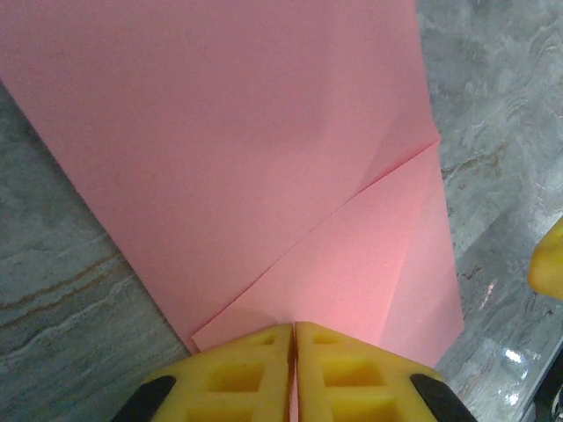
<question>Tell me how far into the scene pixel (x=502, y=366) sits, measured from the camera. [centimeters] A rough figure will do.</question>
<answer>20</answer>
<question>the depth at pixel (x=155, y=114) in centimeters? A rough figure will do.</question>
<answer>6</answer>
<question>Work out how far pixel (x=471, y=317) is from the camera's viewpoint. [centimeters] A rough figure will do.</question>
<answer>16</answer>
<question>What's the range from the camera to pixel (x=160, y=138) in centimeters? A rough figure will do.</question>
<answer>6</answer>
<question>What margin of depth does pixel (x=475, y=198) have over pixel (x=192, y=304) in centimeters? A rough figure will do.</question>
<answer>7</answer>
